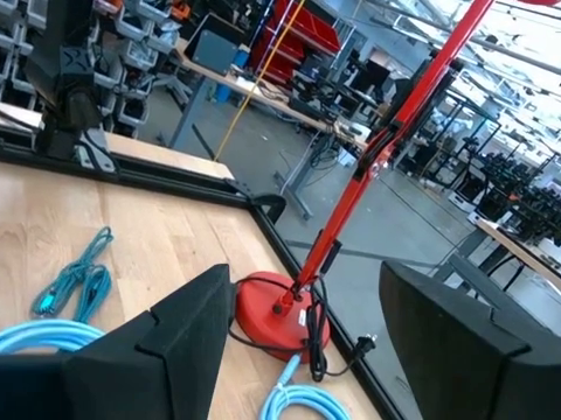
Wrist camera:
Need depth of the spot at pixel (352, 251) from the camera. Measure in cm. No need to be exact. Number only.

321

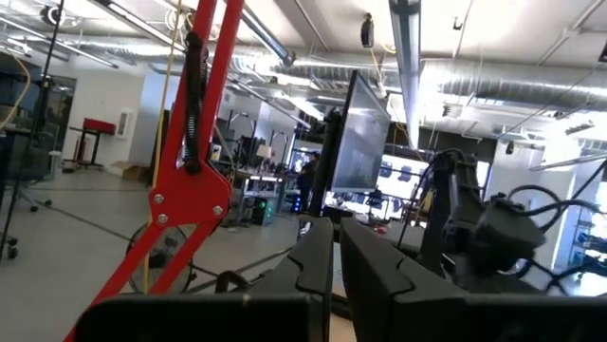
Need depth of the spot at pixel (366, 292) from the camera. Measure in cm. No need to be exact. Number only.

8

